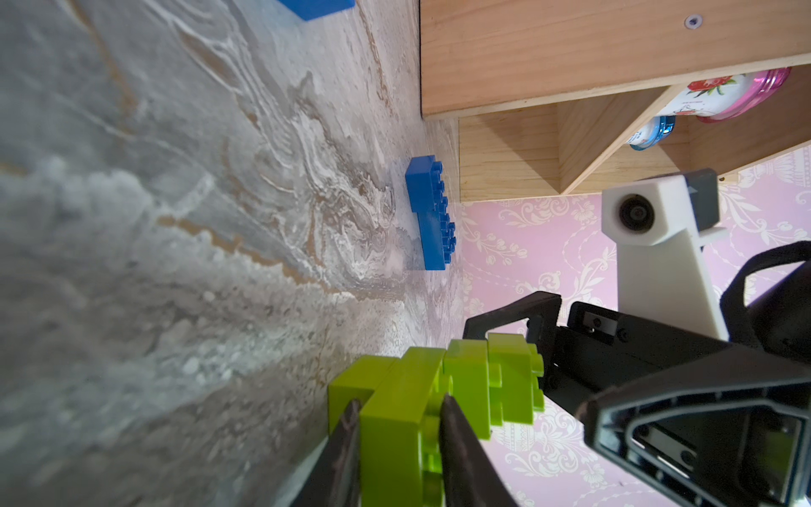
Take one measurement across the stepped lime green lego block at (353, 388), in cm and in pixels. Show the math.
Physical span ≈ 3.2 cm
Edges: (328, 410), (389, 357)
Apparent span = √((389 − 328)² + (410 − 357)²) = 81 px
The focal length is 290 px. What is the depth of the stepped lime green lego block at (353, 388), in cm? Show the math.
Distance = focal length × physical span / apparent span = 290 × 3.2 / 81 = 11.5 cm
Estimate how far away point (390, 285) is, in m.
0.18
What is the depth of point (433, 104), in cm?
26.8
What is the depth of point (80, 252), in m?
0.04
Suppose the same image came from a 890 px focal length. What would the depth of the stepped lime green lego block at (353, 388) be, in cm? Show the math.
Distance = focal length × physical span / apparent span = 890 × 3.2 / 81 = 35.2 cm
